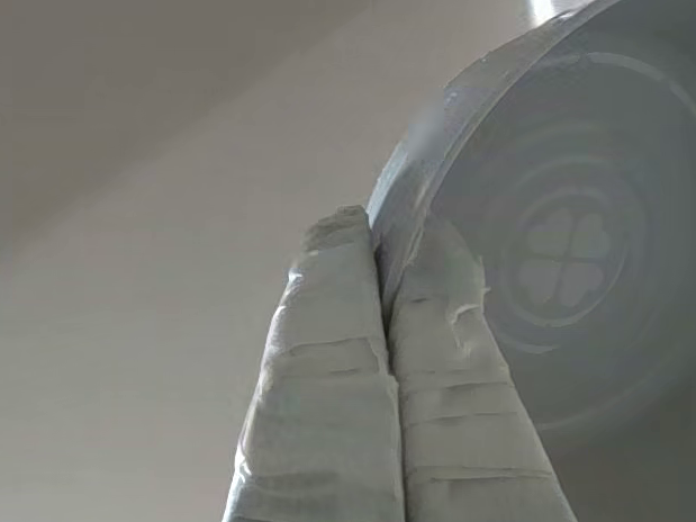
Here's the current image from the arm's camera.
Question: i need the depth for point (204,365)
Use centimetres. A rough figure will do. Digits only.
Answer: 58

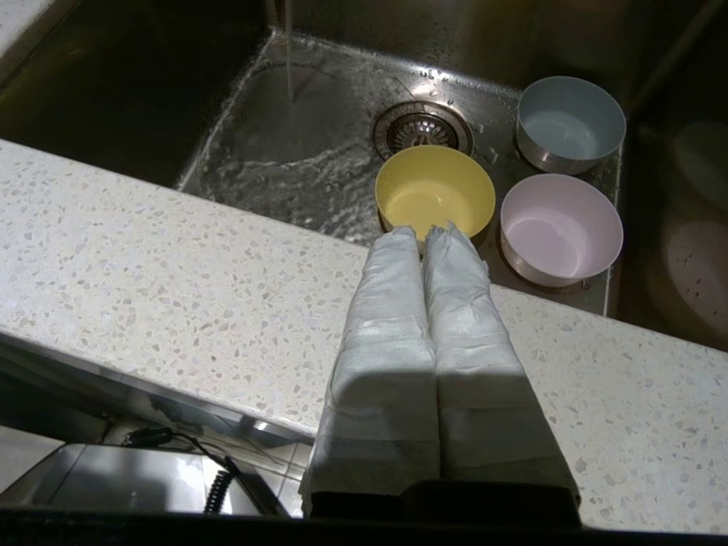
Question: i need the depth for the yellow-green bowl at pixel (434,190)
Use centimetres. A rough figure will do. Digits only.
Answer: 52

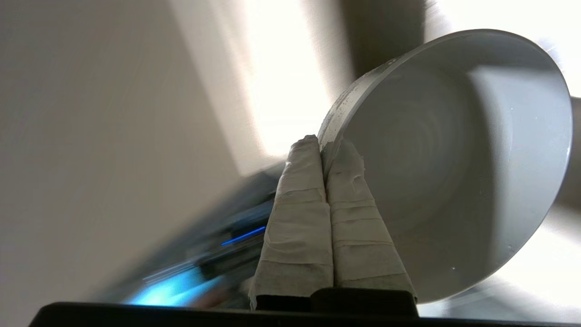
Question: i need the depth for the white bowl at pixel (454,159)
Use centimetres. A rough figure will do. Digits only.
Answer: 16

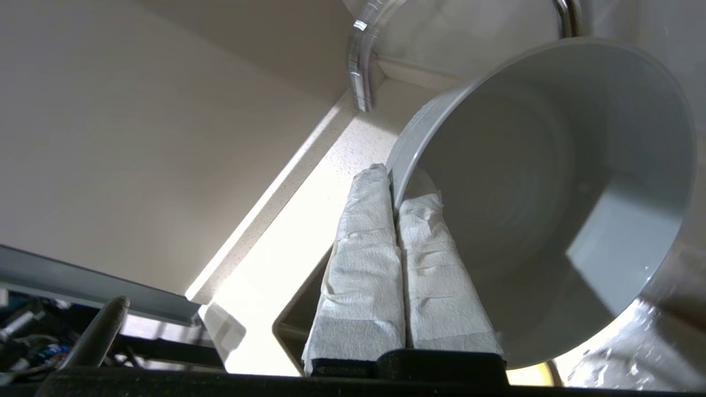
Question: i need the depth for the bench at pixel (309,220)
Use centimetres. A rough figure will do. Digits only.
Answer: 62

